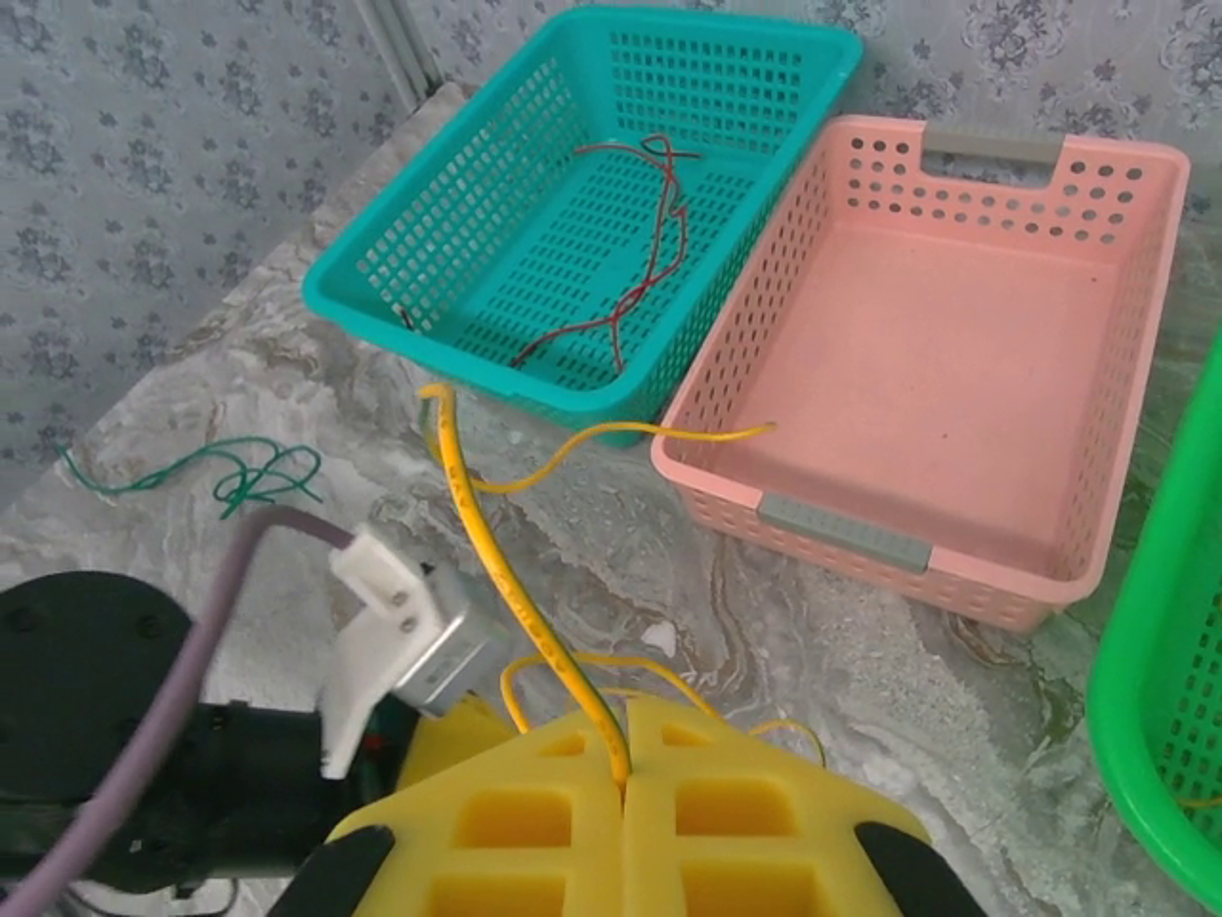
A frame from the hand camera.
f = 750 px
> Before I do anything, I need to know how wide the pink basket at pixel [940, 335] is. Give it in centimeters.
About 20.9 cm.
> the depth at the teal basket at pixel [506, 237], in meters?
About 0.611 m.
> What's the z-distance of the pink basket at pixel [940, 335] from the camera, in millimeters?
About 481 mm.
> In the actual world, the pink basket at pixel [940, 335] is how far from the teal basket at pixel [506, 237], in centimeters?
About 34.1 cm.
